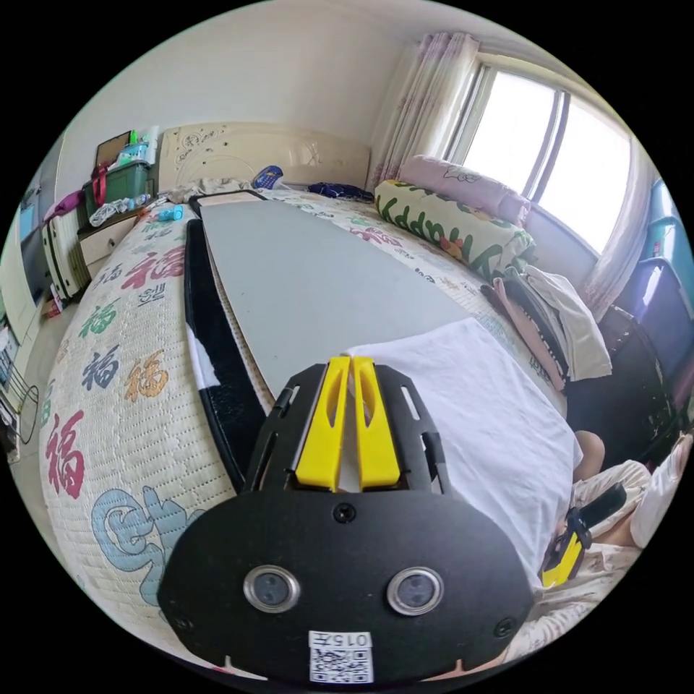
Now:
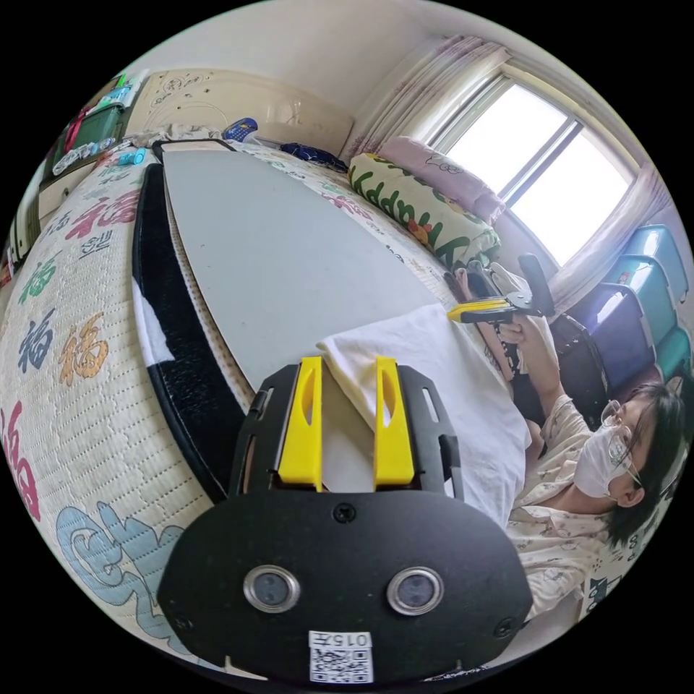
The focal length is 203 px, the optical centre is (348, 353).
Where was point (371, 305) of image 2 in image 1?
[395, 330]
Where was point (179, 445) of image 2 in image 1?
[218, 449]
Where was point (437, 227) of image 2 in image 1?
[467, 240]
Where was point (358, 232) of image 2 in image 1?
[386, 261]
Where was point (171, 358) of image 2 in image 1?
[218, 383]
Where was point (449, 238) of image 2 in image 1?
[481, 249]
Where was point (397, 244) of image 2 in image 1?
[428, 266]
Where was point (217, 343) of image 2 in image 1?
[254, 373]
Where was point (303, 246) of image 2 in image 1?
[330, 283]
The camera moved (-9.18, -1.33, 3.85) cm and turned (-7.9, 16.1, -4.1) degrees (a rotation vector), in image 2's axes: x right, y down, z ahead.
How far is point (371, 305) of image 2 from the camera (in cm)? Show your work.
Same point in image 1: (395, 330)
Lens distortion: small
With the camera's turn undone = (395, 330) rotated by (7.9, -16.1, 4.1) degrees = (340, 303)
Shift in x = 340 - 371 = -31 px
Pixels from centre = 340 - 348 = -8 px
Depth = (focal length * move right - pixels from centre * move ahead) / shift = (203 * (-9.18) - (-8) * 3.85) / (-31) = (-1863.54 - (-30.8)) / (-31) = -1832.74 / (-31) = 59.1 cm
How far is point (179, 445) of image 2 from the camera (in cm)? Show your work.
Same point in image 1: (218, 449)
Lens distortion: too large to triangulate
Estimated depth ~ 20.9 cm
